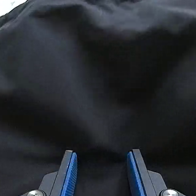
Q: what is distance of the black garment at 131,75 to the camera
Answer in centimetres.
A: About 12.7 cm.
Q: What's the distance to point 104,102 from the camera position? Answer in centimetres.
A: It's roughly 12.9 cm from the lens.
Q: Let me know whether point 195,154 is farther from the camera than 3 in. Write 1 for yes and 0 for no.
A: 1
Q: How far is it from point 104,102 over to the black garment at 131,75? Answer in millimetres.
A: 24 mm
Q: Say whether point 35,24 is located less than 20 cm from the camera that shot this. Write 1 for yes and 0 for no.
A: 1
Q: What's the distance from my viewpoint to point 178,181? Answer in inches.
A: The camera is 4.0 in from point 178,181.
